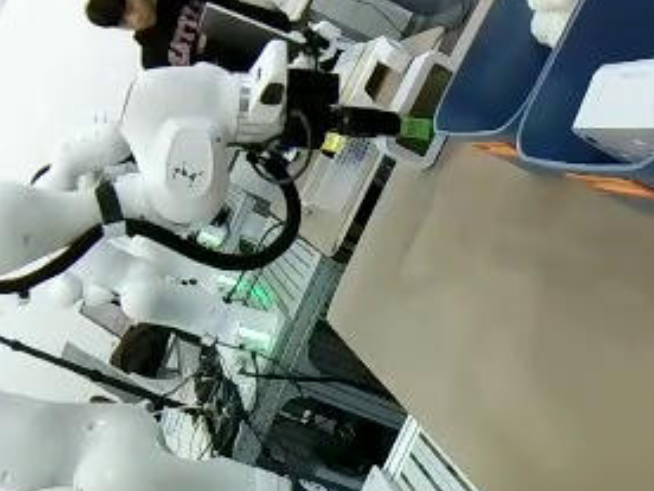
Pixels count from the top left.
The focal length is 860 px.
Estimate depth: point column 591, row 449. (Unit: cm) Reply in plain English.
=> The depth of point column 591, row 449 is 49.8 cm.
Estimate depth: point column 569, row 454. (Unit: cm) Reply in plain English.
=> The depth of point column 569, row 454 is 51.7 cm.
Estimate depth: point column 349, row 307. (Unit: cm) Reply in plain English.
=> The depth of point column 349, row 307 is 110.8 cm.
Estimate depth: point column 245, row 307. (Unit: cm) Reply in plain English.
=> The depth of point column 245, row 307 is 268.7 cm.
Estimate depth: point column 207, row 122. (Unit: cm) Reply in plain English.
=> The depth of point column 207, row 122 is 90.6 cm.
